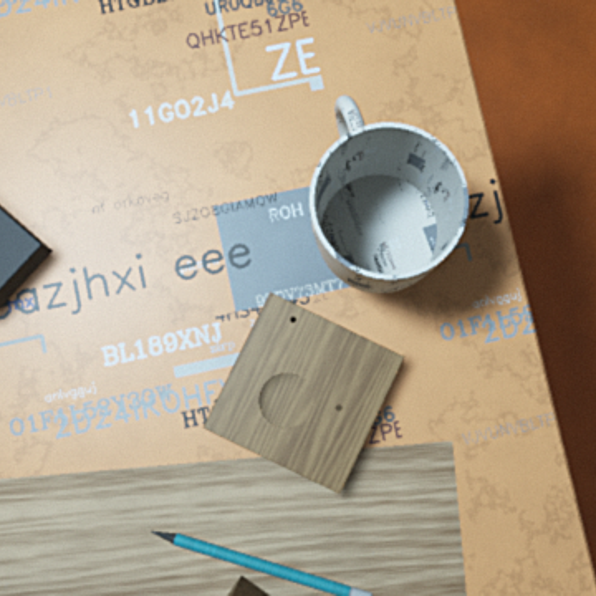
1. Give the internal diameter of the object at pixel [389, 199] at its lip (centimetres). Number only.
8.4
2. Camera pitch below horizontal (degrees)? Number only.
83
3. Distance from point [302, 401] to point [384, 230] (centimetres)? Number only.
12.4
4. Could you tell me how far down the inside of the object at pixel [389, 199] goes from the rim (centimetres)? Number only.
9.6
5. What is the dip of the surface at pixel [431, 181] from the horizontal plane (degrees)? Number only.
87
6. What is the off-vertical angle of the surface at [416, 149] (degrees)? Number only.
1
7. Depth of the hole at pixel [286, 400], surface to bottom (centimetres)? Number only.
0.6
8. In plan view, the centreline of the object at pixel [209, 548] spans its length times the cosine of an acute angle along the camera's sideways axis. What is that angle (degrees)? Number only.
17
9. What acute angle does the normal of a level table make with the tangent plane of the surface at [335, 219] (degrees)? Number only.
90
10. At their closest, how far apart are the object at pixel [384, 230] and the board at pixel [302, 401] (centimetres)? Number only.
2.6
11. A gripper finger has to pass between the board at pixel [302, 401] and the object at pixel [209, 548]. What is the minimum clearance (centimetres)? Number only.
5.3
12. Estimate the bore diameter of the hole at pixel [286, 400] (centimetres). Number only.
3.4
